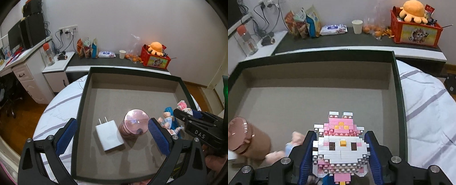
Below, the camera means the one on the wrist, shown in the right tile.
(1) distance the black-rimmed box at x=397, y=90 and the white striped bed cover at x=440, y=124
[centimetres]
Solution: 9.0 cm
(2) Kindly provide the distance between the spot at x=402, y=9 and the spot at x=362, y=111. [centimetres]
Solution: 87.9 cm
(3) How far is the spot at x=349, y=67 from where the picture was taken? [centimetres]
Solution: 19.8 cm
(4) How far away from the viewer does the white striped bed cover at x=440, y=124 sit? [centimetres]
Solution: 15.3 cm
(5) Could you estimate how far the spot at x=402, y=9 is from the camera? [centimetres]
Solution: 72.3 cm
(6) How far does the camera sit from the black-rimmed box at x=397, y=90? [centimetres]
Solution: 14.3 cm
